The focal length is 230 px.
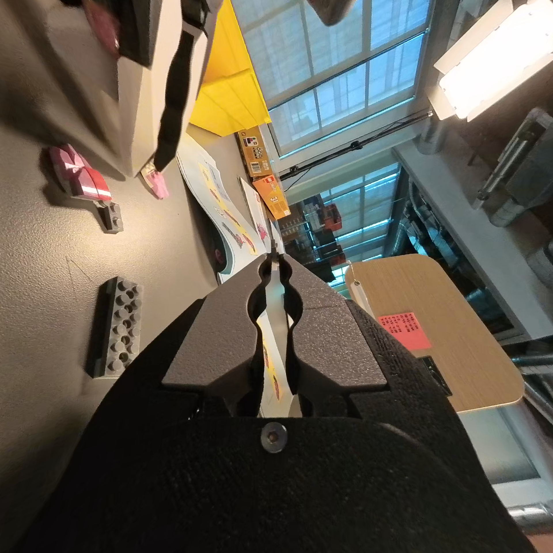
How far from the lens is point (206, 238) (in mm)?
245

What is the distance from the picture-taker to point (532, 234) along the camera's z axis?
2494 mm

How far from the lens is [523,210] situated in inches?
90.74

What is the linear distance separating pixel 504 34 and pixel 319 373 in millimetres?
1382

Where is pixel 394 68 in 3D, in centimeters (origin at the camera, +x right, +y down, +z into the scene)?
(149.7, -263.5, 293.8)

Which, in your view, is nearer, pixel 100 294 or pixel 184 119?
pixel 100 294

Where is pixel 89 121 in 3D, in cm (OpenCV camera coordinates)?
(-11.5, -9.5, 14.3)

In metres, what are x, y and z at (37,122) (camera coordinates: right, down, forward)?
(-0.115, -0.074, 0.112)

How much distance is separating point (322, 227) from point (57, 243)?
168.18 inches

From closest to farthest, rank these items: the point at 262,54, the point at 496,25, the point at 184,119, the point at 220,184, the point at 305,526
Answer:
the point at 305,526 → the point at 184,119 → the point at 220,184 → the point at 496,25 → the point at 262,54

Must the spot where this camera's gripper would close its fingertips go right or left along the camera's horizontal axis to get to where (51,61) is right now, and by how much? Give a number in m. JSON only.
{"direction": "left", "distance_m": 0.126}

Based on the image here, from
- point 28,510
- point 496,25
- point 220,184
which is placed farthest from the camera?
point 496,25

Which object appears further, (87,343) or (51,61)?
(51,61)

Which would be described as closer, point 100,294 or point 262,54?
point 100,294

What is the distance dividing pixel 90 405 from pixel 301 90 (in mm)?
3703

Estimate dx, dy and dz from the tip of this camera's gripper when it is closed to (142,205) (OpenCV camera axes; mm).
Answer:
(-95, -37, 12)

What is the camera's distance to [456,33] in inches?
86.82

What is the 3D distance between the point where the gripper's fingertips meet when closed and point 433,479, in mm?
125

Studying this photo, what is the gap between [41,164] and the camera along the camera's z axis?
10.7 centimetres

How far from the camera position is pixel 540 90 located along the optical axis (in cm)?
204.1

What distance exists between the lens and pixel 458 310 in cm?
49.1

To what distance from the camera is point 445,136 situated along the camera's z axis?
9.932ft

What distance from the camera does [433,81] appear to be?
302.7 centimetres

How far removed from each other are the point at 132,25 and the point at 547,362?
3574 mm

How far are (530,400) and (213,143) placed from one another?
13.258 ft

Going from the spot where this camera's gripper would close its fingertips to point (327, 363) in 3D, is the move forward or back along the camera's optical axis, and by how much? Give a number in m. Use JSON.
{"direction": "back", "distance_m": 0.083}

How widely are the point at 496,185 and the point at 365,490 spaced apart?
133.88 inches
